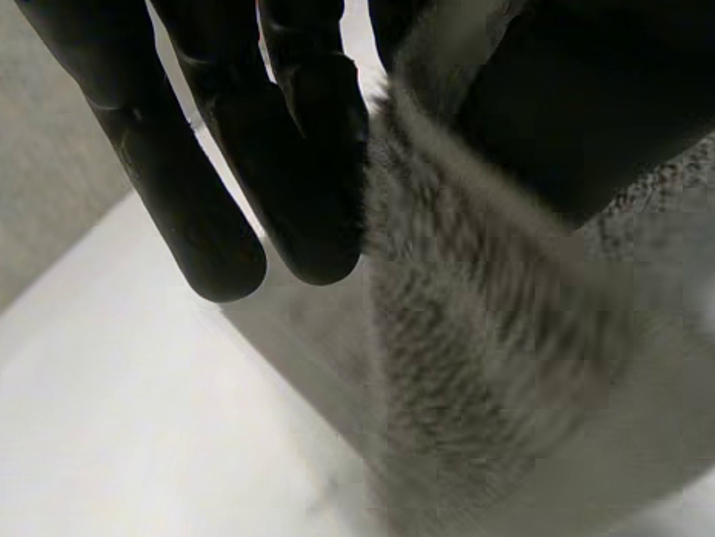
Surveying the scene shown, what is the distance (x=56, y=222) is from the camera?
27.32 inches

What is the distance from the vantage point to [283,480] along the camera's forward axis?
274 mm

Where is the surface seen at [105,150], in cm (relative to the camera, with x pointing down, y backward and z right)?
(-13.2, -69.3, -28.1)

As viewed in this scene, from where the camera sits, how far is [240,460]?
0.299 metres

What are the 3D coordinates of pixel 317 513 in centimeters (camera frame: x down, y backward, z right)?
(10.3, -25.2, -1.7)

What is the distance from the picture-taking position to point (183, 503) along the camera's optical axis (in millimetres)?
302

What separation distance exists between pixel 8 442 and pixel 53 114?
358mm

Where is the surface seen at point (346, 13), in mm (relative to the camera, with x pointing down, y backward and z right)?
(-293, -705, -12)

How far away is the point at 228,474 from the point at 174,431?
0.066 m

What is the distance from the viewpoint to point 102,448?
15.01 inches

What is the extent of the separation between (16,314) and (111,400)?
32.1cm

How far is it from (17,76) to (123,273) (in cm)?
25.2

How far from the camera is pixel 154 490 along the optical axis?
0.323m

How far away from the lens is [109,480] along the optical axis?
354 millimetres

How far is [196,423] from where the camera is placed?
341 mm

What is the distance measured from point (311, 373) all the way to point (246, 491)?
0.065 metres

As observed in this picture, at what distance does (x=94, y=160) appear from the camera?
0.692m
